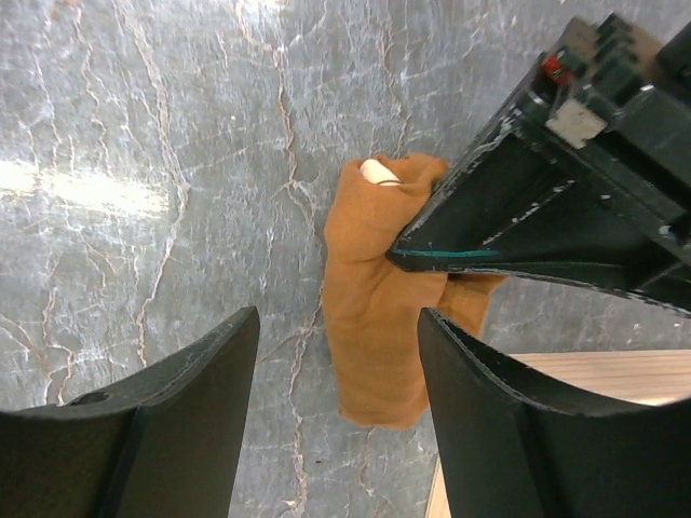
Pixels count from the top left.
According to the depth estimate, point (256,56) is 6.4 in from the camera.
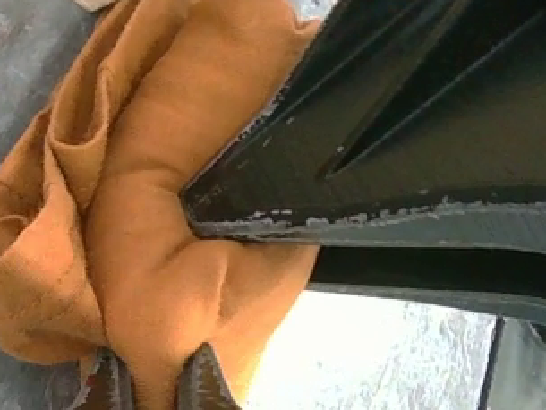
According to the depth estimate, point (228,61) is 6.2 in from the camera.
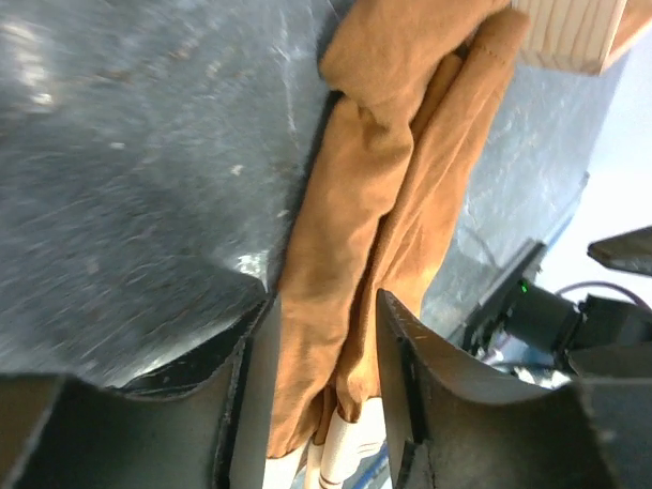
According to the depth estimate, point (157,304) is 4.5 in from the camera.
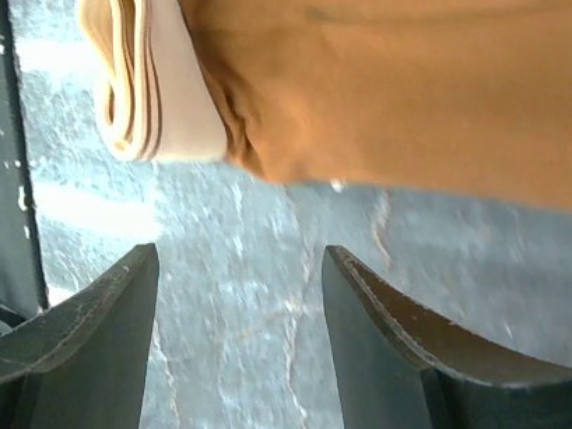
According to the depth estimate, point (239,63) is 6.6 in from the camera.
